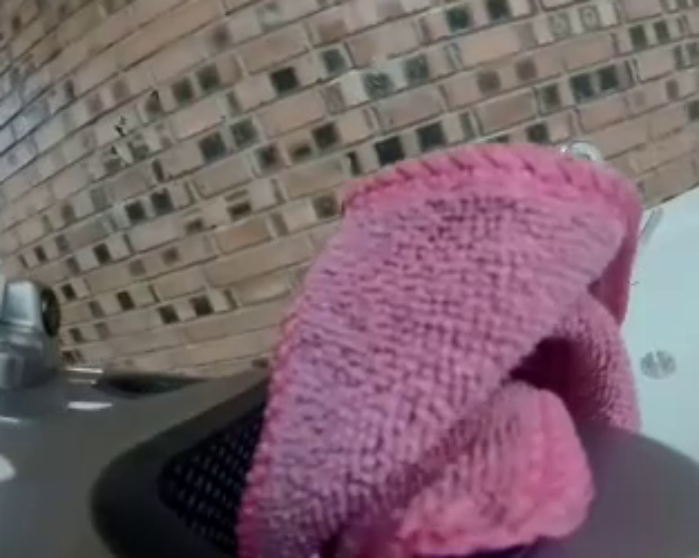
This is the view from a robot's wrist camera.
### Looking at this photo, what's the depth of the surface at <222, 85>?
Around 49.6 centimeters.

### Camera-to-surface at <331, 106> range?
Around 51.3 centimeters.

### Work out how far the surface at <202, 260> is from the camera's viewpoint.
Around 64.1 centimeters.

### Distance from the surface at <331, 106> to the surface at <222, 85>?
Around 20.0 centimeters.

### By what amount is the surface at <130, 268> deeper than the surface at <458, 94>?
Around 15.4 centimeters.

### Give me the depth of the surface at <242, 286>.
Around 66.4 centimeters.

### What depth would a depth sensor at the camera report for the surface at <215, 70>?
Around 48.4 centimeters.

